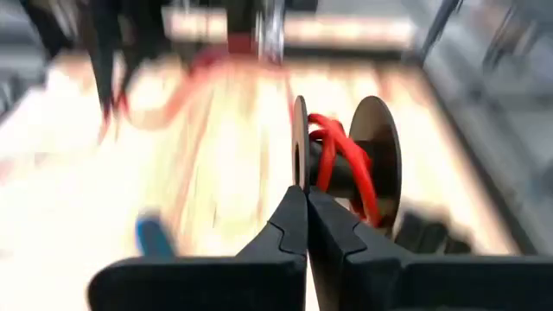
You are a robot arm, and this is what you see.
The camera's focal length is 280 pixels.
Distance between the surface at (x=371, y=36) and the small black spool at (x=372, y=137) please
A. 233 cm
B. 61 cm
C. 119 cm
B
Of the two, the surface at (x=371, y=36) and the small black spool at (x=372, y=137), which one is farther back?
A. the surface at (x=371, y=36)
B. the small black spool at (x=372, y=137)
A
What's nearer the camera in this picture, the surface at (x=537, y=149) or the surface at (x=275, y=75)?
A. the surface at (x=537, y=149)
B. the surface at (x=275, y=75)
B
what depth is the surface at (x=156, y=254) at
A. 14 cm
B. 28 cm
B
